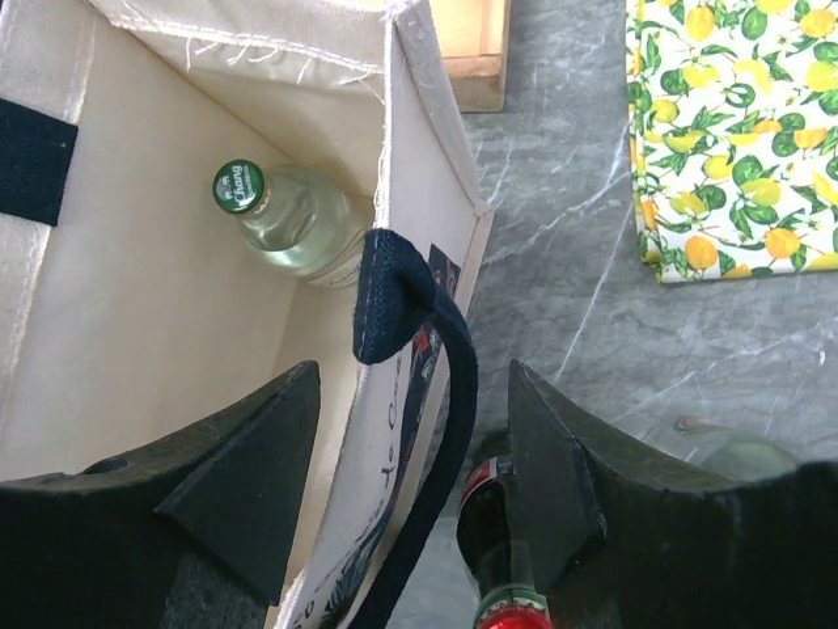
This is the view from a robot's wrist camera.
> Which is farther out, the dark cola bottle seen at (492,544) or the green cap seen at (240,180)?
The green cap is the more distant one.
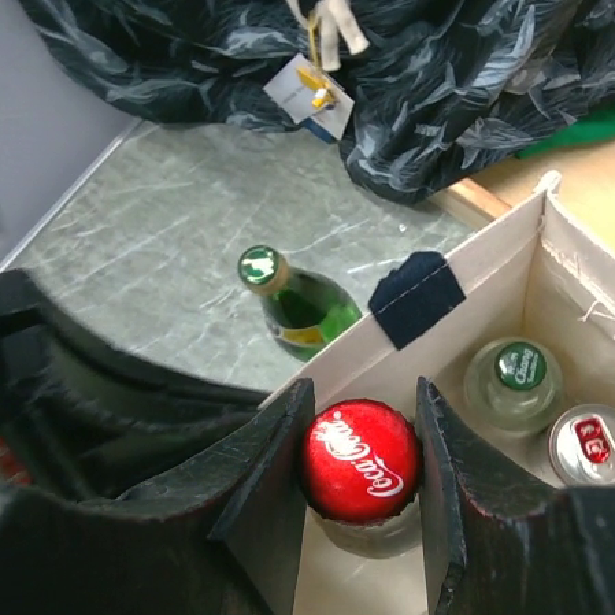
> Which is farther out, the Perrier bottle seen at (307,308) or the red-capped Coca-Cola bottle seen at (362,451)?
The Perrier bottle is the more distant one.
